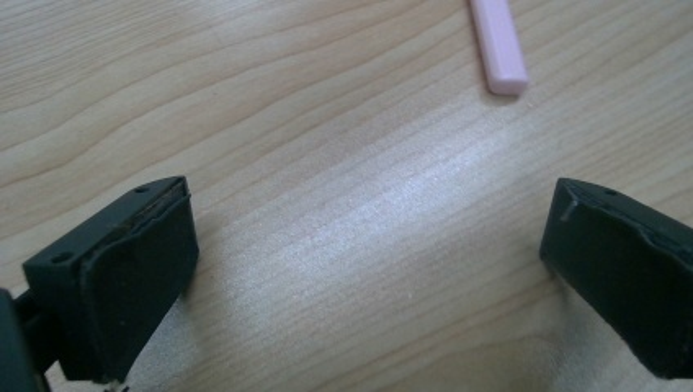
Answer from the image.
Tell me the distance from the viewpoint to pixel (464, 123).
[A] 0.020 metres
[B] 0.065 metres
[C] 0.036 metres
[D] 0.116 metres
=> D
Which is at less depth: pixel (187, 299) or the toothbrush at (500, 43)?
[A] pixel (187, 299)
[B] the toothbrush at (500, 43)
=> A
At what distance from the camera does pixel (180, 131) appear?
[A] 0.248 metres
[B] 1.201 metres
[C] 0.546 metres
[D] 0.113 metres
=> D
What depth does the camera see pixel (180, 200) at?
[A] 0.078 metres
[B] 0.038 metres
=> A
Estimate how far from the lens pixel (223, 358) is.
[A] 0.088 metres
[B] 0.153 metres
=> A
